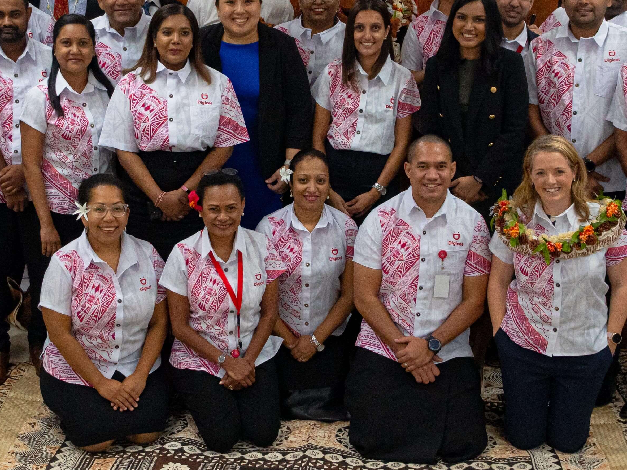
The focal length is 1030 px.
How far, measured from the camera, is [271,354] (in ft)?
13.8

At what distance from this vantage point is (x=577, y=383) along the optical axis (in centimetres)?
398

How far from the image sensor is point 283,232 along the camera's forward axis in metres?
4.22

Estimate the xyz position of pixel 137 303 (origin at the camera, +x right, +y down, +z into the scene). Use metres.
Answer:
(-0.68, 0.26, 3.97)

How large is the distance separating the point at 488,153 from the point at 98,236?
1.65 m

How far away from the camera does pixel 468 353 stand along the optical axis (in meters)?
4.20

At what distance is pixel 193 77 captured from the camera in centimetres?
423

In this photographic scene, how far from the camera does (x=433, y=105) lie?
4.34 meters

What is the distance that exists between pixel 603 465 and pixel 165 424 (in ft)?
5.56

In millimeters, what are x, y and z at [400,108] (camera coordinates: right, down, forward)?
(378, -550, 4446)

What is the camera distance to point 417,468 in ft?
12.8

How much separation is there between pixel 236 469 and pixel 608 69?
228 centimetres

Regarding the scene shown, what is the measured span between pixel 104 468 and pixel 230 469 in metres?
0.47

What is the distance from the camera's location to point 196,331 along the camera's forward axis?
4.11 meters

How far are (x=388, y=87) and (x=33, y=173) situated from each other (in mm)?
1566

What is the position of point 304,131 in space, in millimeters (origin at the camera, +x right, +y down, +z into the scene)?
(-41, -446, 4404)

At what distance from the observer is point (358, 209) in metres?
4.41

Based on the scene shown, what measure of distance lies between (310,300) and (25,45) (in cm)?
171
